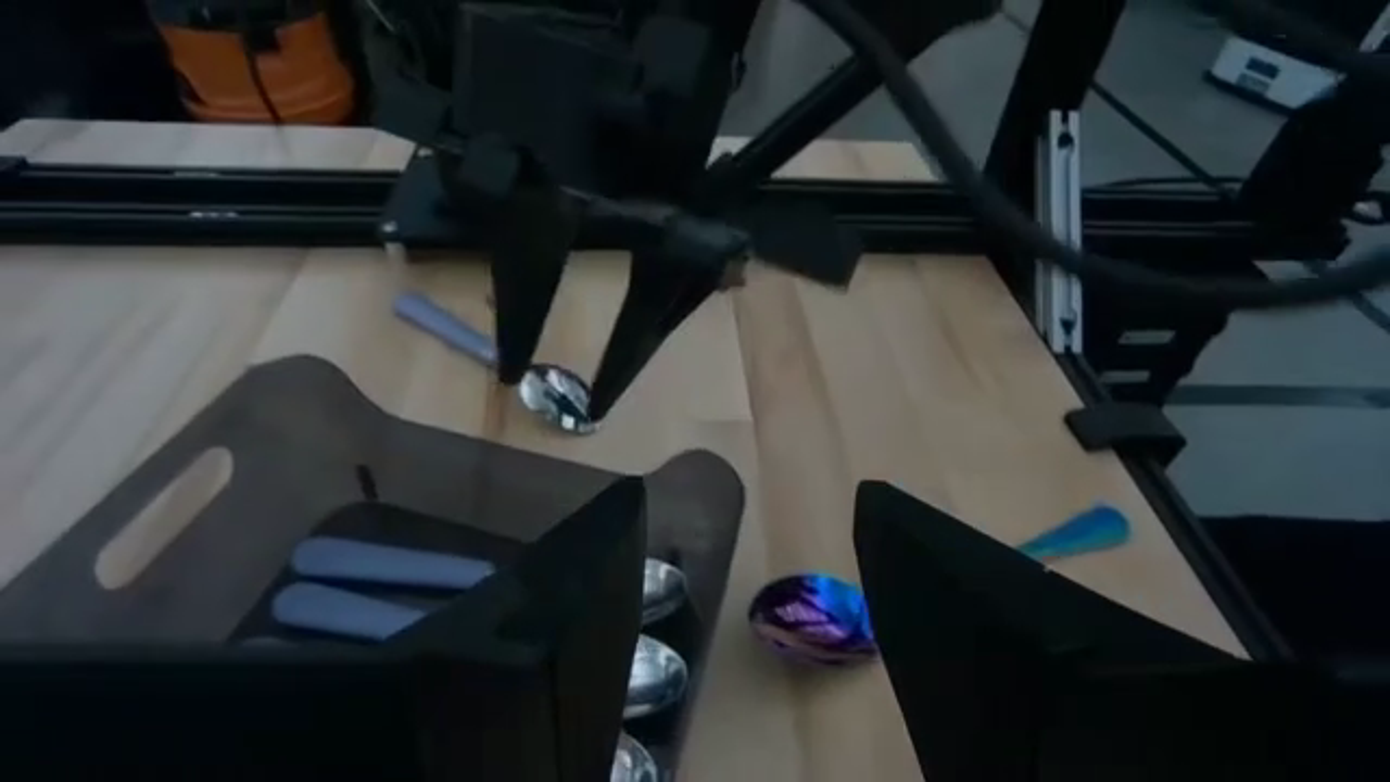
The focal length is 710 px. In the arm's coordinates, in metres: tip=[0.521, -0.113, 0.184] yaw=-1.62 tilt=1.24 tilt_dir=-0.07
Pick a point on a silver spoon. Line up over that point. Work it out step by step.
Silver spoon: at (561, 396)
Spot straight below the gripper: below the image
Gap right in the image: about -0.075 m
Gap up in the image: about 0.217 m
Image right, in the arm's axes = (cos(yaw), sin(yaw)) = (cos(-1.62), sin(-1.62)) = (-0.049, -0.999)
Image up, in the arm's axes = (-sin(yaw), cos(yaw)) = (0.999, -0.049)
Move = gap right * image right + gap up * image up = -0.075 * (-0.049, -0.999) + 0.217 * (0.999, -0.049) = (0.220, 0.064) m
Goal = tip + move = (0.521, -0.113) + (0.220, 0.064) = (0.741, -0.049) m
Distance to move = sqrt(0.220^2 + 0.064^2) = 0.229 m
Lined up already (within 0.02 m)? 0.229 >= 0.02, so no
